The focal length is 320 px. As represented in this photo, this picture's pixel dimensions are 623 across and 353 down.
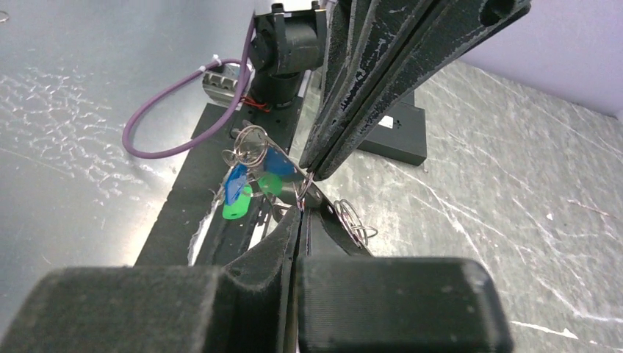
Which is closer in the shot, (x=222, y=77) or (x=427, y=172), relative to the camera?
(x=222, y=77)

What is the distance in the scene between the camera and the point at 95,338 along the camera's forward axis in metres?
0.029

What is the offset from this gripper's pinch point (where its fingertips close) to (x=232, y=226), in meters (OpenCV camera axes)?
(-0.093, 0.041, 0.221)

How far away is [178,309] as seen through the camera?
31mm

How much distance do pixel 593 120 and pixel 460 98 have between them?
0.346 meters

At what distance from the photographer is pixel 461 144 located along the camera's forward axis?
542mm

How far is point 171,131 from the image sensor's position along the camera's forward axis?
16.12 inches

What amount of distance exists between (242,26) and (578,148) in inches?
26.88

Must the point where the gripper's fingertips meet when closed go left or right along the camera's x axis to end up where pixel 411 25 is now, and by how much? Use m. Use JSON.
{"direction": "right", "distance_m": 0.034}

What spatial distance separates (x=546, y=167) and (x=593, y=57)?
282 millimetres

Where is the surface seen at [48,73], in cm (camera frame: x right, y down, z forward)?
(-34.6, -13.0, 40.6)

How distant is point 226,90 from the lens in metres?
0.431

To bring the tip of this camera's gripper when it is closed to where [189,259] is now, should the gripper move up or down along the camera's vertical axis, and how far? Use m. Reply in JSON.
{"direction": "down", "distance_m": 0.071}

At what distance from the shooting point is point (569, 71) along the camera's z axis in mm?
679

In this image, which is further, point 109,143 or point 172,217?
point 109,143

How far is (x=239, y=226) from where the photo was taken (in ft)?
1.224

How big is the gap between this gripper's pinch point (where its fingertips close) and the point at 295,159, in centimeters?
29.5

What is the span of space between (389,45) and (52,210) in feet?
1.262

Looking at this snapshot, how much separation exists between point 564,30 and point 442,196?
0.446 meters

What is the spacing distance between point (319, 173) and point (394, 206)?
339 millimetres

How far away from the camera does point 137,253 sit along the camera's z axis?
0.329 meters

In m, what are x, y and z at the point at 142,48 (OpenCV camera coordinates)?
(-0.257, -0.187, 0.465)

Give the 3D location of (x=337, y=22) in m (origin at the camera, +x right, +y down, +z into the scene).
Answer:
(0.009, -0.068, 0.142)

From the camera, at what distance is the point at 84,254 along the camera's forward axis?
0.317 metres

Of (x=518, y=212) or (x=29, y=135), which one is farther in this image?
(x=518, y=212)

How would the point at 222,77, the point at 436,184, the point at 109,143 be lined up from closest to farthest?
the point at 109,143, the point at 222,77, the point at 436,184

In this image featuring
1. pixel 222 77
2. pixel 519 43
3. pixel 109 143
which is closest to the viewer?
pixel 109 143
